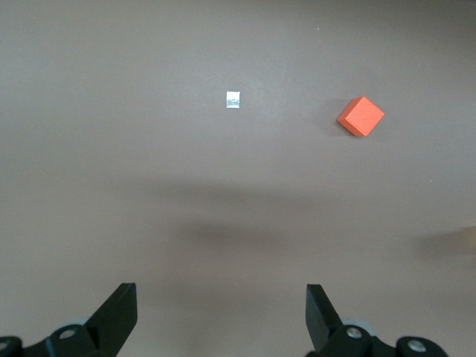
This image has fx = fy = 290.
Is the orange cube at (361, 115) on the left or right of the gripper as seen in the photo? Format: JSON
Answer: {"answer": "right"}
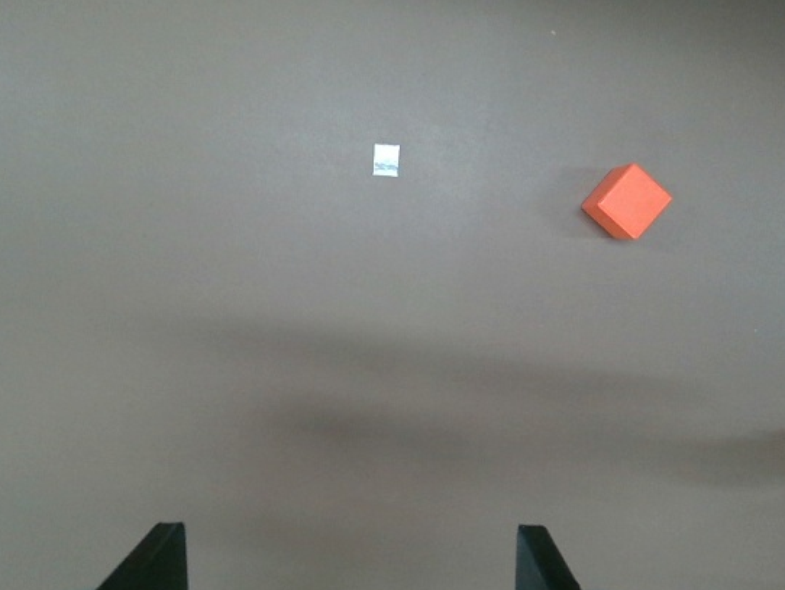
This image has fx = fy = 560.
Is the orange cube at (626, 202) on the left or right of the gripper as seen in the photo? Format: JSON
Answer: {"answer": "right"}
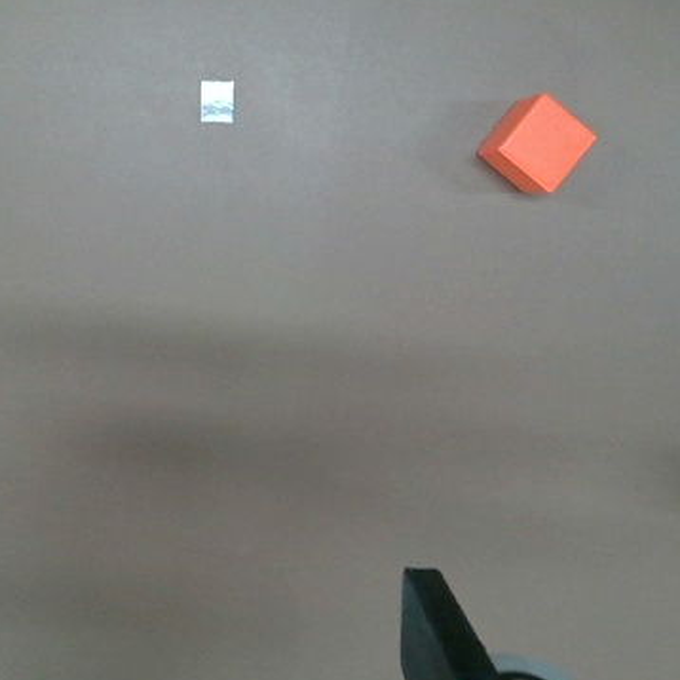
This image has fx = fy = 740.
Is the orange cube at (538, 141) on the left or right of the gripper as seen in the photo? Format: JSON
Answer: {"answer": "right"}
